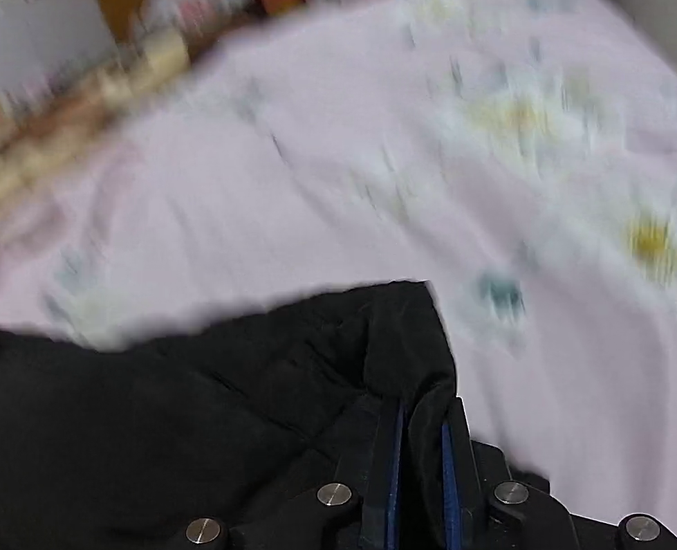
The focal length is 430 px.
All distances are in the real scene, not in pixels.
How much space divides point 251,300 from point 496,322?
199 millimetres

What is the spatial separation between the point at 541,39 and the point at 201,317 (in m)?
0.541

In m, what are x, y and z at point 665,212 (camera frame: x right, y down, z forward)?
(0.212, -0.046, 0.219)

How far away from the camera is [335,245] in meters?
0.355

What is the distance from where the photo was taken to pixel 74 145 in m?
0.781

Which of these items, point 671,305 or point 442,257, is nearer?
point 671,305

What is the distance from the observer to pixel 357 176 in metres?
0.402

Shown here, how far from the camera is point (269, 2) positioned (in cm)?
197.1

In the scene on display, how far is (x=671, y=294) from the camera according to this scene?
7.25 inches

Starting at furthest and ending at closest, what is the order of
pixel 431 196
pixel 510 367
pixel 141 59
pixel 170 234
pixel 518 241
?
pixel 141 59
pixel 170 234
pixel 431 196
pixel 518 241
pixel 510 367

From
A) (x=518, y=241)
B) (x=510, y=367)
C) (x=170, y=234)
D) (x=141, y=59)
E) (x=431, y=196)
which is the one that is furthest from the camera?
(x=141, y=59)

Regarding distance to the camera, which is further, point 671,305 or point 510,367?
point 510,367

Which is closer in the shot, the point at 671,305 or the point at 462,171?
the point at 671,305

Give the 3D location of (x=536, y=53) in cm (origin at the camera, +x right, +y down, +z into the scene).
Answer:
(23.6, -28.8, 44.6)

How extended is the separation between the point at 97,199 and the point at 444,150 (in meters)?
0.555

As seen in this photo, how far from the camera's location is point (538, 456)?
196 millimetres

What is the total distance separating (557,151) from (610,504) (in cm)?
27.2

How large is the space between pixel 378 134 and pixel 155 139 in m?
0.398

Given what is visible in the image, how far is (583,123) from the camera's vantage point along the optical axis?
31.6 cm

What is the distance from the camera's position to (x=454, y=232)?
0.317 meters

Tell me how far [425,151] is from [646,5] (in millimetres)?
1857

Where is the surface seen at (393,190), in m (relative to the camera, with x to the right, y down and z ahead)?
(0.047, -0.075, 0.372)

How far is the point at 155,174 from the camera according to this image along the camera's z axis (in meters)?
0.562
